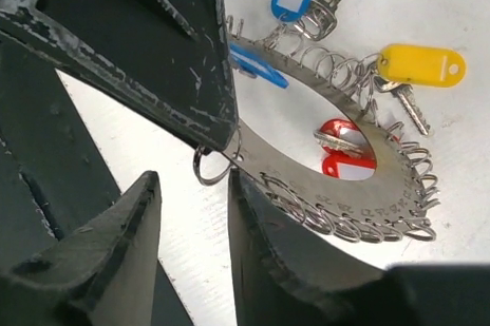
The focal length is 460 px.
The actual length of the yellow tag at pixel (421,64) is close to 0.050 m.
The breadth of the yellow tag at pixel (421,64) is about 0.022 m.
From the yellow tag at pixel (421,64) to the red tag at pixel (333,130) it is 0.062 m.
